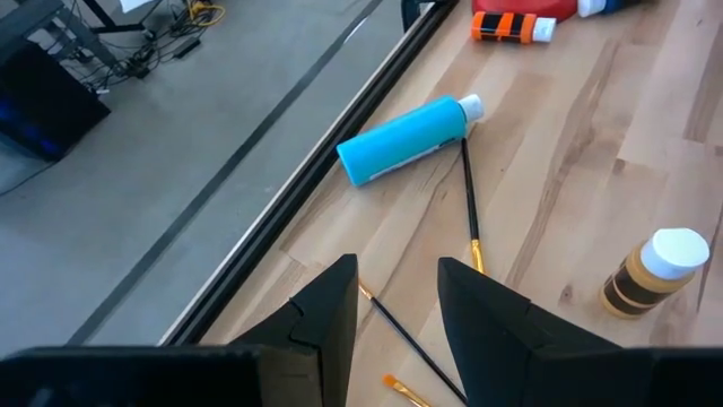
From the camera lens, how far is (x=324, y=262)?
373 millimetres

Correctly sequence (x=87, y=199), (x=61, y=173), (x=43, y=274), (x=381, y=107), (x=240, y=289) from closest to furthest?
(x=240, y=289) < (x=381, y=107) < (x=43, y=274) < (x=87, y=199) < (x=61, y=173)

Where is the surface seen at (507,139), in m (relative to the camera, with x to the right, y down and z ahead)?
(0.156, -0.074, 0.399)

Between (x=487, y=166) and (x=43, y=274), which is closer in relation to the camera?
(x=487, y=166)

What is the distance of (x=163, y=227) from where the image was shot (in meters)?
1.621

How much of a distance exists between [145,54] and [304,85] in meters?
1.314

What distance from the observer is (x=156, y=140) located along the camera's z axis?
6.432 feet

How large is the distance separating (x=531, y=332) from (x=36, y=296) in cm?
213.8

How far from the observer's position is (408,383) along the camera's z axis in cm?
29.6

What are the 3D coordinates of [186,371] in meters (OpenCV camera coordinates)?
(-0.018, 0.016, 0.036)

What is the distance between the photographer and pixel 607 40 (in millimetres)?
440

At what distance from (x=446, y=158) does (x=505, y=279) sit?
148 millimetres

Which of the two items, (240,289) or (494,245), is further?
(240,289)

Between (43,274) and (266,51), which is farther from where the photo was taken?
(266,51)

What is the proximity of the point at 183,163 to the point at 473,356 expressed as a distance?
1.982 meters

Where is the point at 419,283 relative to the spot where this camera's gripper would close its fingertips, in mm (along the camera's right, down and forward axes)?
(41, 51, 229)

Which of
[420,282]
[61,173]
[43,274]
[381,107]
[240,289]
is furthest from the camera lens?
[61,173]

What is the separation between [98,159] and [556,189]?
2.341 meters

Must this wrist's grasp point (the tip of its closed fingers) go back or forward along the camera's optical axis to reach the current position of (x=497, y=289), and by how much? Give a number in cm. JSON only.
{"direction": "back", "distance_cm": 2.8}

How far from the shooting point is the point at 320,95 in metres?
1.823

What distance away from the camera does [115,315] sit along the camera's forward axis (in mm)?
1431

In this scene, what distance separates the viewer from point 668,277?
21.3 centimetres

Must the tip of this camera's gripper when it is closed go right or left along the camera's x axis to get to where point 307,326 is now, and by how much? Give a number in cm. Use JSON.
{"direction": "left", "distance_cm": 2.0}

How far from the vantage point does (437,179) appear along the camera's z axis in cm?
39.4

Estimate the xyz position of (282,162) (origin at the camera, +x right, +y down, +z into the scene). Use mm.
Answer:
(-368, -201, 1651)

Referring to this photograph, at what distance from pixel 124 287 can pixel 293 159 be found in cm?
87.2

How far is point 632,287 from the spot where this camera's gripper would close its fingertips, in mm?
220
